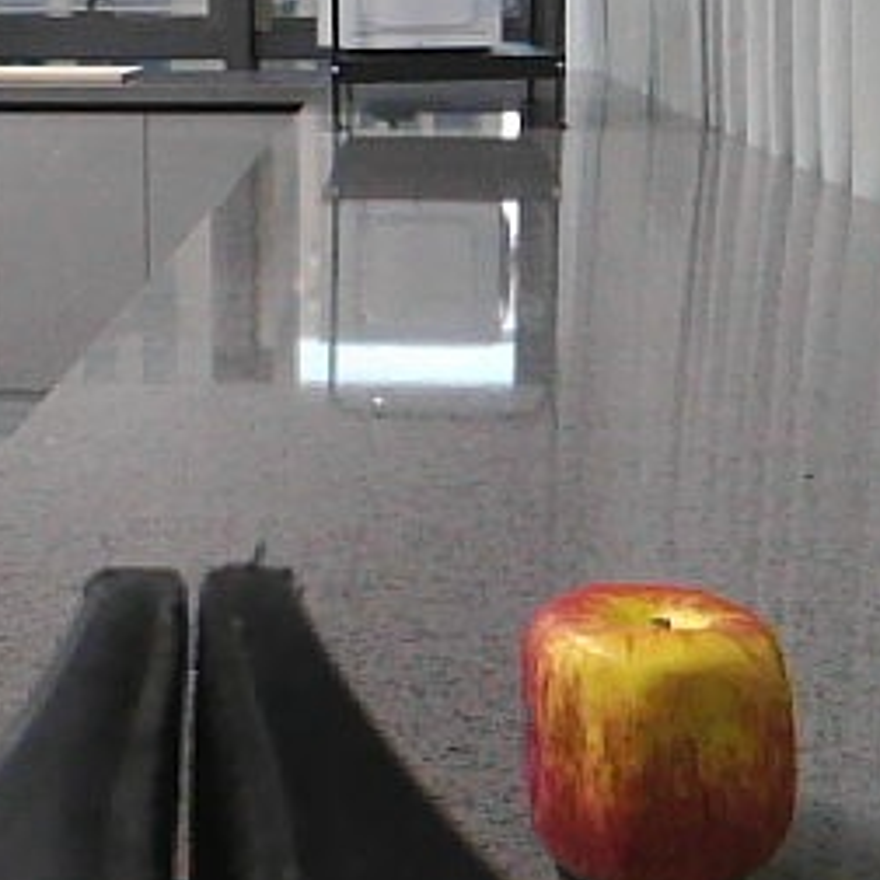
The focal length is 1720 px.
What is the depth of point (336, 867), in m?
0.084
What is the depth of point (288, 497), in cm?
75.1
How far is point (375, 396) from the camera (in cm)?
93.9
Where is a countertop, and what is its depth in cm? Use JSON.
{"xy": [480, 427], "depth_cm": 86.6}
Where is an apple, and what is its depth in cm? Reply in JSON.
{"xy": [661, 742], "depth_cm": 39.5}
